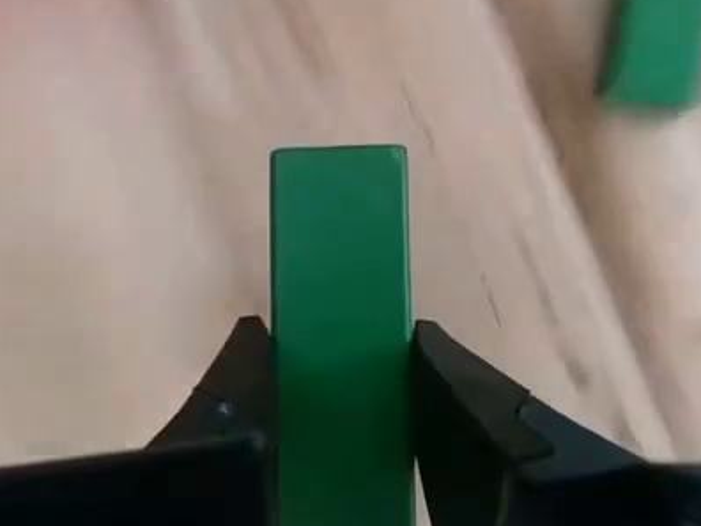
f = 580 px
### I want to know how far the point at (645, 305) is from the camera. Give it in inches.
About 6.3 in.

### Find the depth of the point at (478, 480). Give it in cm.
About 7.0 cm.

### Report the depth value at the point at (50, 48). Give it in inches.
About 6.1 in.

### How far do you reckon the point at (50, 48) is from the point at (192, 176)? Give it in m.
About 0.055 m.

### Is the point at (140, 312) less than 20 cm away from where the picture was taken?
Yes.

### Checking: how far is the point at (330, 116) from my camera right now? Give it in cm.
About 15.7 cm.

